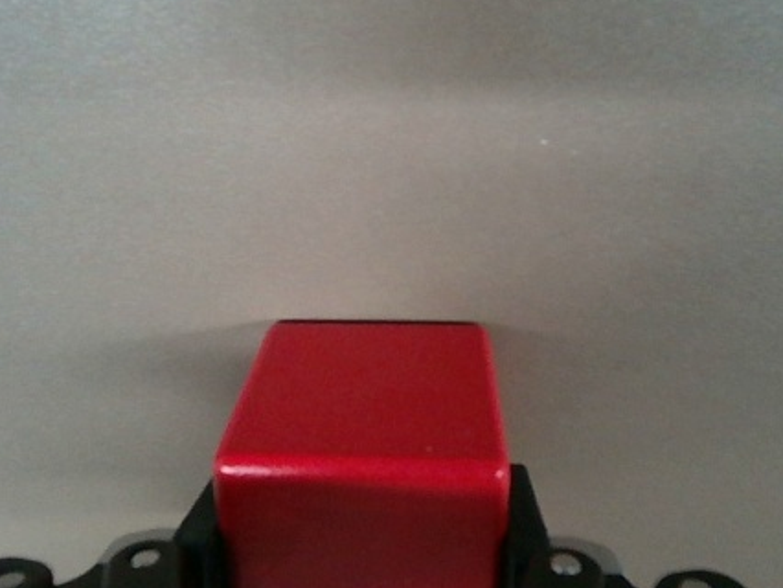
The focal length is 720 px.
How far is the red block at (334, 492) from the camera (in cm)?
11.9
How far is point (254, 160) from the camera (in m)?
0.14
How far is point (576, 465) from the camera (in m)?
0.17
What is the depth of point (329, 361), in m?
0.15
